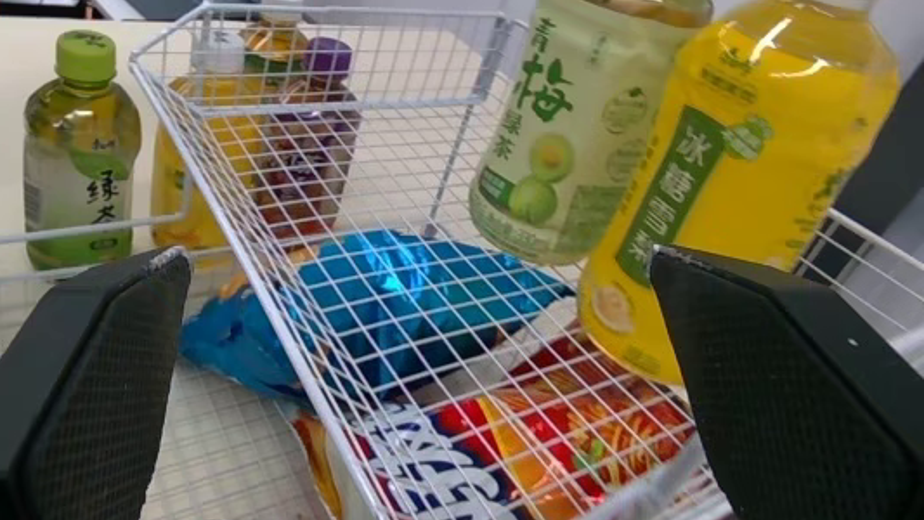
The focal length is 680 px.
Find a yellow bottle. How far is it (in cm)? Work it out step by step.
Location: (782, 89)
Edge pixels: (671, 82), (836, 189)
Size in pixels = √((836 - 671)² + (189 - 82)²) = 197 px
Physical size ≈ 5.7 cm
Distance = focal length × physical size / size in pixels = 680 × 5.7 / 197 = 19.7 cm
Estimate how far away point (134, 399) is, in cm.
7.8
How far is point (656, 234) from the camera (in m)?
0.22
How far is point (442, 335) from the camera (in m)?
0.32
